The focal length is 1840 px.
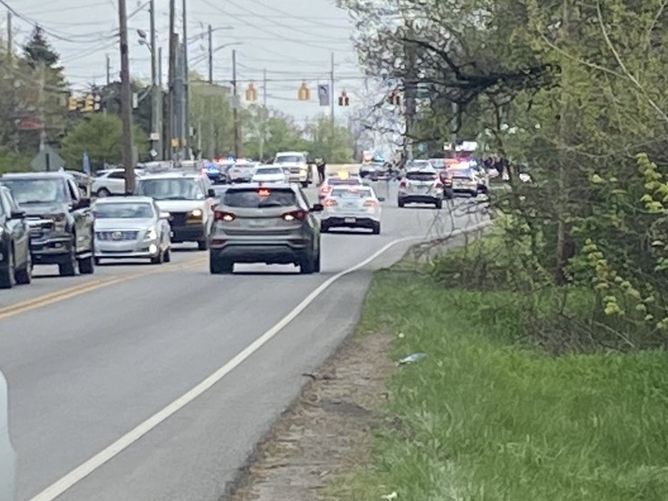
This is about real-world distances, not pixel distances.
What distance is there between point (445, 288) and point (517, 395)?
44.2 ft

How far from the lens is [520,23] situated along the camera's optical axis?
2370 cm

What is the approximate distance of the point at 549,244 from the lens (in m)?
24.2

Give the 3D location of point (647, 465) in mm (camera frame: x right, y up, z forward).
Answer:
(2239, -1534, 13280)

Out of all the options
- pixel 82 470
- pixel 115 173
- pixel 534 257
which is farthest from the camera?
pixel 115 173

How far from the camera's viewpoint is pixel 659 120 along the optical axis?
17.6 metres

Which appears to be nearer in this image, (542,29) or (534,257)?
(542,29)

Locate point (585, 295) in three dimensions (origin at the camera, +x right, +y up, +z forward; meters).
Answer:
(3.18, -0.57, 23.37)

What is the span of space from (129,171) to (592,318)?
130 ft

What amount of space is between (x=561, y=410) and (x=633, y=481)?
3158 mm

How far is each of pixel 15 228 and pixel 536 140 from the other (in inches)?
512

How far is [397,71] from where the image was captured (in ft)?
91.6

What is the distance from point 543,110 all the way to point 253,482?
34.1ft

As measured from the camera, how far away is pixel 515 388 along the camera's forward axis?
16.0 meters

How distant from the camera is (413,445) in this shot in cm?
1229

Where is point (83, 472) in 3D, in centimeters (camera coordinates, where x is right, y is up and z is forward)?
(-159, -141, 1168)

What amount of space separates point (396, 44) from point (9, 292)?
7.74 metres

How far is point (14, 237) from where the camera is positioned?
31545 millimetres

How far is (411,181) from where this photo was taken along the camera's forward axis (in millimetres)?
75749

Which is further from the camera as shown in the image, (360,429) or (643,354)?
(643,354)

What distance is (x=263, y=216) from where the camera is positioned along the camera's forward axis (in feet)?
112

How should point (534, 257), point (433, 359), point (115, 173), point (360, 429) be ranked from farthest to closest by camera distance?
1. point (115, 173)
2. point (534, 257)
3. point (433, 359)
4. point (360, 429)

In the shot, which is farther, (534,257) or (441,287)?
(441,287)
